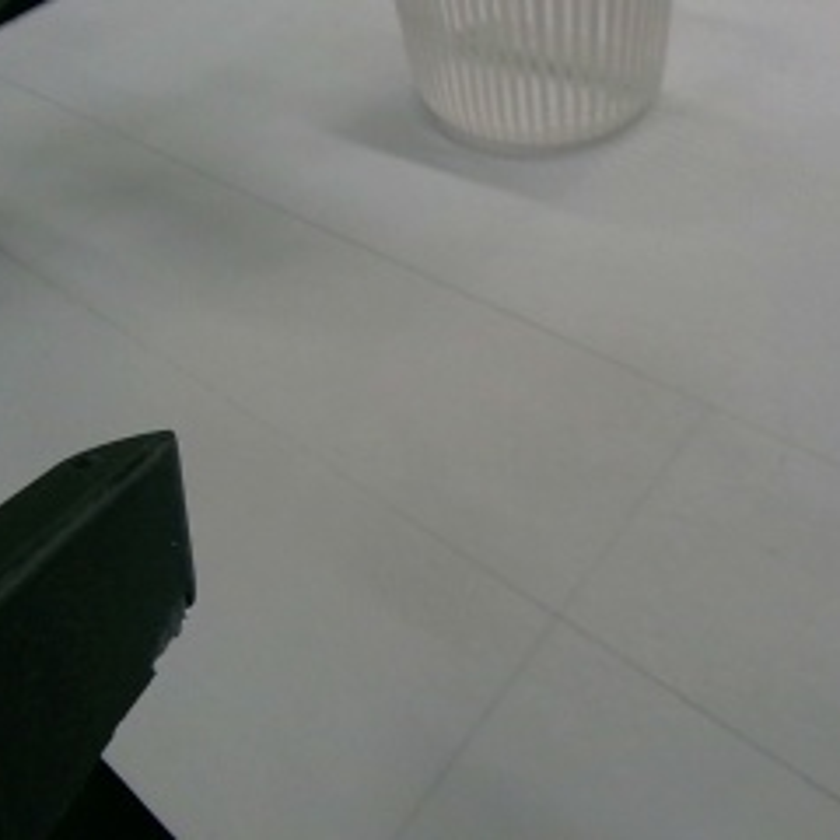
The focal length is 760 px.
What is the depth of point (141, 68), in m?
0.460
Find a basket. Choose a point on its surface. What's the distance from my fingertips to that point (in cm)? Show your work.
Where the fingertips would meet: pixel (551, 477), depth ≈ 11.2 cm
Basket: pixel (533, 71), depth ≈ 32.3 cm
Ahead = object depth − fingertip depth = 32.3 − 11.2 = 21.1 cm
Right of the fingertips ≈ 0.9 cm
Down from the fingertips ≈ -15.8 cm
Distance = √(ahead² + right² + down²) = √(21.1² + 0.9² + (-15.8)²) = 26.4 cm
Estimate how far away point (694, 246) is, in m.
0.309
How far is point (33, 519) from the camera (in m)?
0.069
